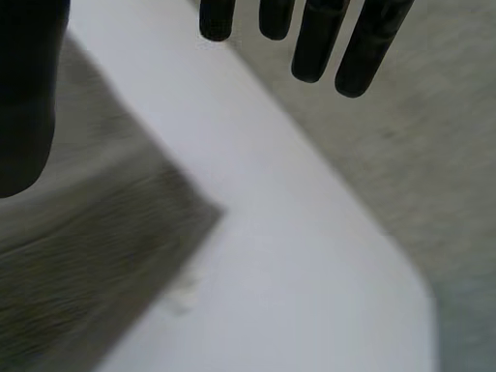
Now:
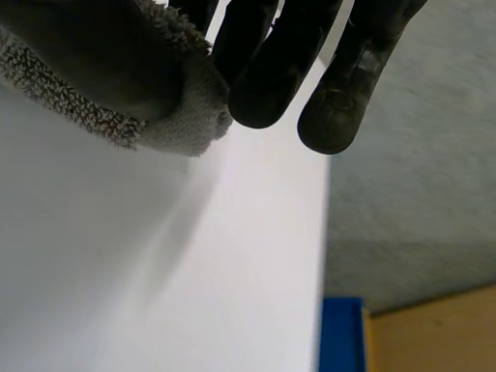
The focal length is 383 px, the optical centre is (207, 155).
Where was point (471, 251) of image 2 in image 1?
out of view
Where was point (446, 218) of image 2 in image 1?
out of view
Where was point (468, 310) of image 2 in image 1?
out of view
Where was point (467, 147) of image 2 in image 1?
out of view
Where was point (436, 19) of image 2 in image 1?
out of view
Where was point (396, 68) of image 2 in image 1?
out of view
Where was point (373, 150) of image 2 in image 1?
out of view
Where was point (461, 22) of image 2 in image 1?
out of view
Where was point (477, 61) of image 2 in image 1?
out of view
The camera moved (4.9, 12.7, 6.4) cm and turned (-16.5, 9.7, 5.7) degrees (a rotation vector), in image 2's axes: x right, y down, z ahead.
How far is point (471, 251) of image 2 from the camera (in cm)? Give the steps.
Same point in image 1: out of view, so can't triangulate
Depth by eye ≈ 74.4 cm
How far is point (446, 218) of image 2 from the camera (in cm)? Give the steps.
Same point in image 1: out of view, so can't triangulate
Depth by eye ≈ 72.3 cm
